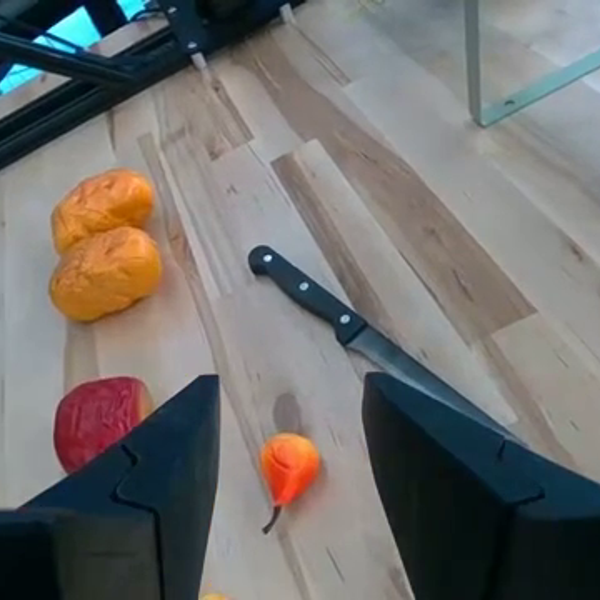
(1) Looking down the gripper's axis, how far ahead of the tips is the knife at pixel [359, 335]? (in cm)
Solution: 20.3 centimeters
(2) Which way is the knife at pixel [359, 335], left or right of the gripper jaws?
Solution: Right
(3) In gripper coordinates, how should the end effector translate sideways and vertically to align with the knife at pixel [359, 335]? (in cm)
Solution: 5.6 centimeters to the right and 7.8 centimeters down
